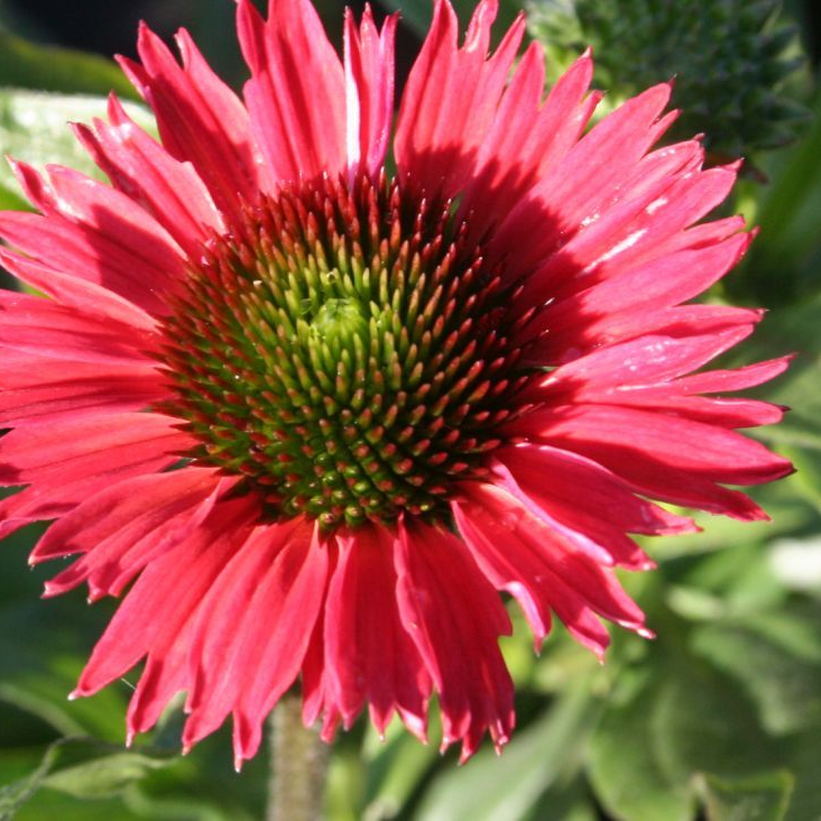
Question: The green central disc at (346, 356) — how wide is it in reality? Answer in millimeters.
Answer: 35 millimetres

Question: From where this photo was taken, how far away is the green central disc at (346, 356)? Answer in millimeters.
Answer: 202 millimetres

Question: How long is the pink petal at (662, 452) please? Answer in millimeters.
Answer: 24 millimetres

